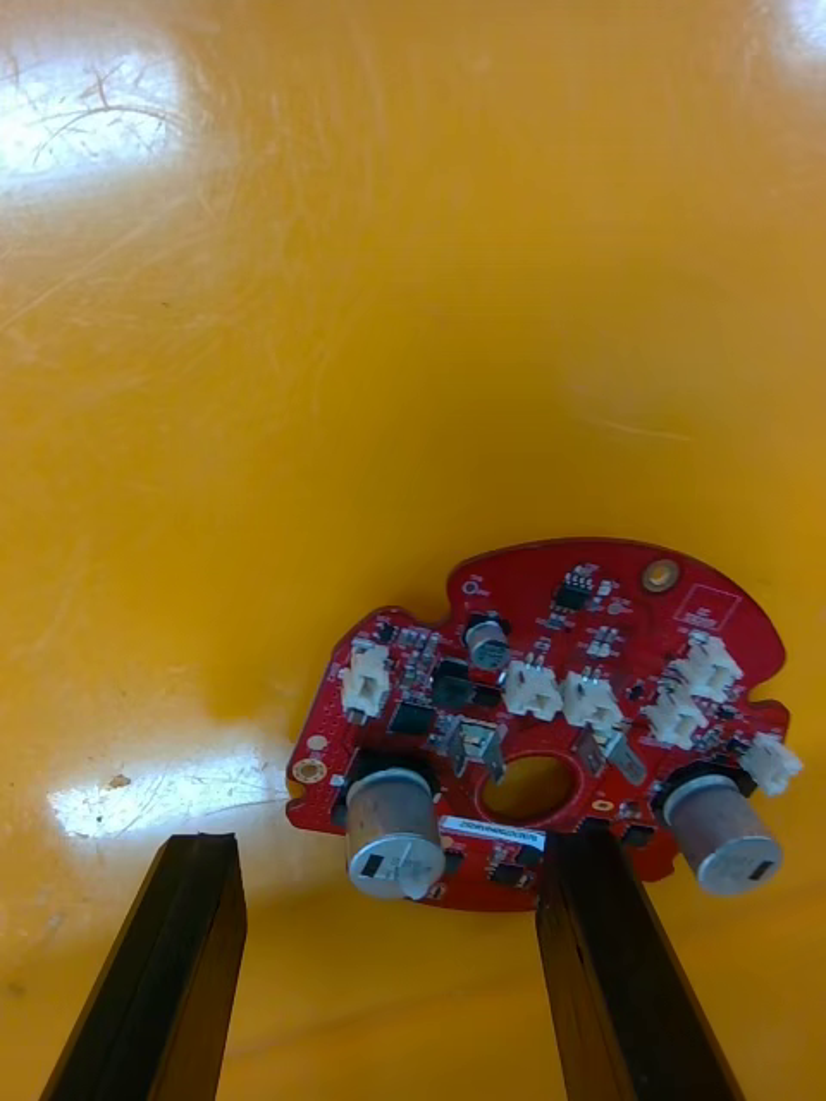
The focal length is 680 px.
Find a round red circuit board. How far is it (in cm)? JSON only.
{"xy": [551, 723], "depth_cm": 11.9}
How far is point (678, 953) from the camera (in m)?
0.158
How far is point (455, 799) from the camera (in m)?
0.127
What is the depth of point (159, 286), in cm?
9.8
